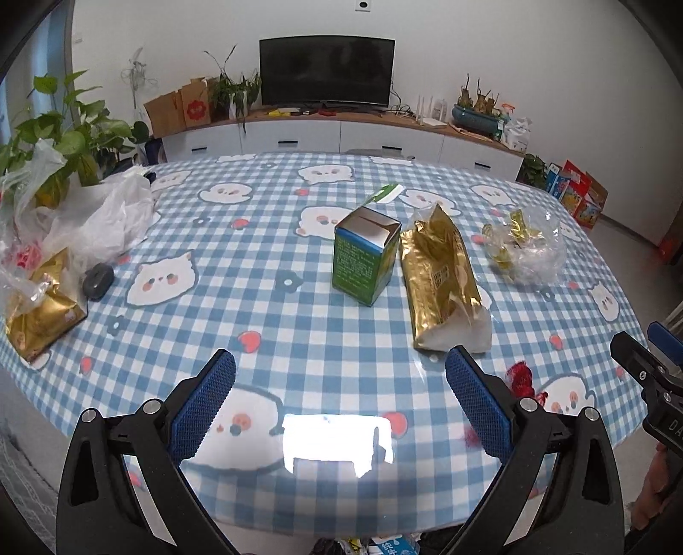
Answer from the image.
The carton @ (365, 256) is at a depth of 0.216 meters.
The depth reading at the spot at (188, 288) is 0.262 meters.
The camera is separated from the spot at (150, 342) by 0.212 meters.
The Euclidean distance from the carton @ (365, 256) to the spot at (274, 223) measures 0.178 meters.
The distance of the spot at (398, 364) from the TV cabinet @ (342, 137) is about 1.344 meters.
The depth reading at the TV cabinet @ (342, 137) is 1.265 meters.
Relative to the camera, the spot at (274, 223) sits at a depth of 0.344 meters.
